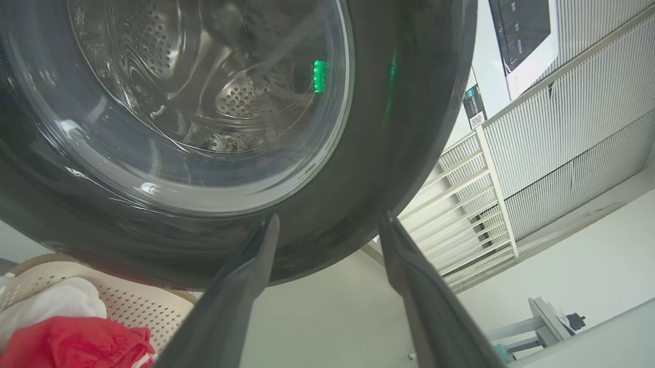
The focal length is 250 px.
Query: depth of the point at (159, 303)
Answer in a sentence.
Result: The camera sees the point at (159, 303) at a depth of 16.7 in.
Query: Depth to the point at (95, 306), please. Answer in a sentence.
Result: The camera sees the point at (95, 306) at a depth of 13.6 in.
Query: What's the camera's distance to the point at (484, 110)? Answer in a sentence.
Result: The estimated depth of the point at (484, 110) from the camera is 13.7 in.
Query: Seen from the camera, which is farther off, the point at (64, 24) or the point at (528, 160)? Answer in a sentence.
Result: As for the point at (64, 24) and the point at (528, 160), the farther away is the point at (528, 160).
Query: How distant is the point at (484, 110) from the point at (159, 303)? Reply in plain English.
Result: Straight-line distance, the point at (159, 303) to the point at (484, 110): 23.8 in.
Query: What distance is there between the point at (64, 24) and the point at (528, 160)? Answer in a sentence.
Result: The segment joining the point at (64, 24) and the point at (528, 160) has a length of 91.9 in.
